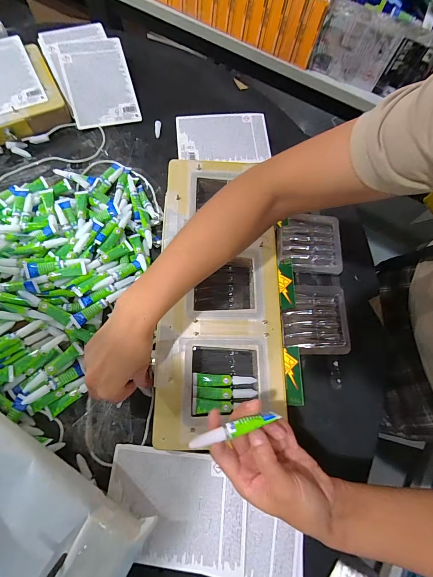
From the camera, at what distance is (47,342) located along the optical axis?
40.4cm

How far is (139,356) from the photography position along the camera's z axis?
325 millimetres

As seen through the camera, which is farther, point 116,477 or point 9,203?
point 9,203

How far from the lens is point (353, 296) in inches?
18.97

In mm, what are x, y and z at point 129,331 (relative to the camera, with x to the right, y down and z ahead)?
(-92, 46, 311)

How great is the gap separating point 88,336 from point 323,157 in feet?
1.18

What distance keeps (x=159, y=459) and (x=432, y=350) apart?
41.9 cm

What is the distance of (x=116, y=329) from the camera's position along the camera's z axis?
312 mm

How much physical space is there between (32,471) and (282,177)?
1.310 feet

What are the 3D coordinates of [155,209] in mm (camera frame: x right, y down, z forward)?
(-101, -132, 490)

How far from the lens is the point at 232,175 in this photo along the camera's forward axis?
0.49 m

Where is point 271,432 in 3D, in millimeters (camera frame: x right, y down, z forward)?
(50, 133, 271)

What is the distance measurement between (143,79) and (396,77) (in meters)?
0.49

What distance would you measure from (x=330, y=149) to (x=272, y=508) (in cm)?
33.4

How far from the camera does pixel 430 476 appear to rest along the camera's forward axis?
56.5cm

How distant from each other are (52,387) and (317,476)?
1.085ft

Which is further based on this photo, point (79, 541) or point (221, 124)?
point (221, 124)

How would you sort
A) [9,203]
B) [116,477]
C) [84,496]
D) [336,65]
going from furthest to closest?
[336,65]
[9,203]
[116,477]
[84,496]

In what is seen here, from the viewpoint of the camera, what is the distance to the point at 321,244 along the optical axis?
1.589 ft

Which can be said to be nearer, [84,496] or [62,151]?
[84,496]

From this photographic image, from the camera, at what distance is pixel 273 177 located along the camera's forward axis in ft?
1.01

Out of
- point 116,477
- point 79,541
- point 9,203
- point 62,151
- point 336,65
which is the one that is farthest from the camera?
point 336,65

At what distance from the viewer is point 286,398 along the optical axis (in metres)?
0.38
